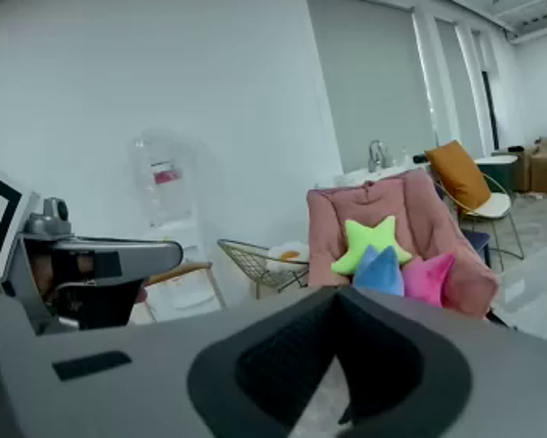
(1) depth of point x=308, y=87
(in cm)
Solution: Somewhere near 149.0 cm.
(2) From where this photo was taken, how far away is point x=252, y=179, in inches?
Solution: 59.5 in or so.
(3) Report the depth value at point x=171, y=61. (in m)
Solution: Point x=171, y=61 sits about 1.241 m away.
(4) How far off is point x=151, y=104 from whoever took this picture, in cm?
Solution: 126.5 cm from the camera.
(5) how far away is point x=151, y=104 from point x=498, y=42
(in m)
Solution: roughly 4.953 m
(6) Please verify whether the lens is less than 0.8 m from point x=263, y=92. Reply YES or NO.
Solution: NO
